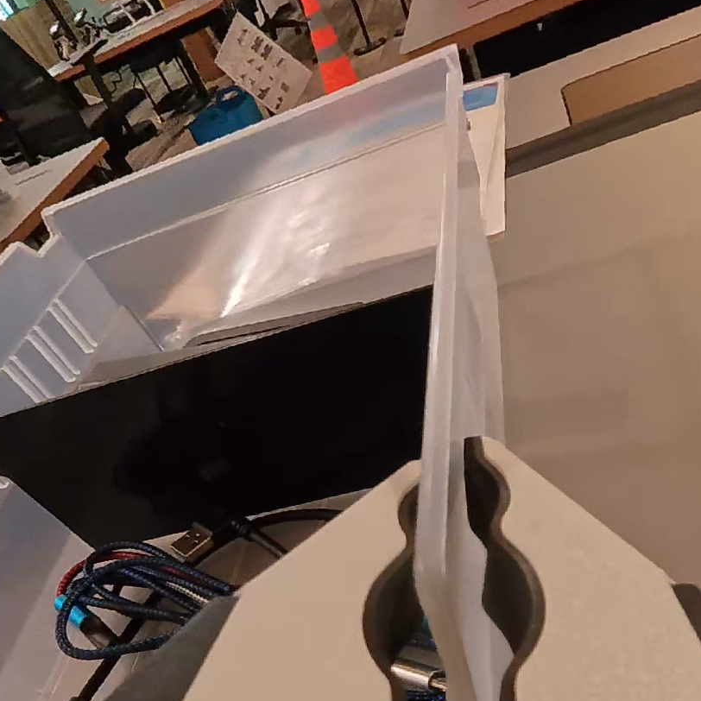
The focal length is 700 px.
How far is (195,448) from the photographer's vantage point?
0.895ft

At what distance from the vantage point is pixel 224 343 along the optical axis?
41.7cm

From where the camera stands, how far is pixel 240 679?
0.08m

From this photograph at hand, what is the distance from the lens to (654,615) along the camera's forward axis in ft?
0.27

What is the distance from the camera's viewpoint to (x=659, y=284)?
308 mm

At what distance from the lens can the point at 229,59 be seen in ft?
14.04

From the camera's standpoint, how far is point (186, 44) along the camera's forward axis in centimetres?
552.4

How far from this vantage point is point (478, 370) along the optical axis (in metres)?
0.21

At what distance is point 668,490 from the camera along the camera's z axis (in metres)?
0.21
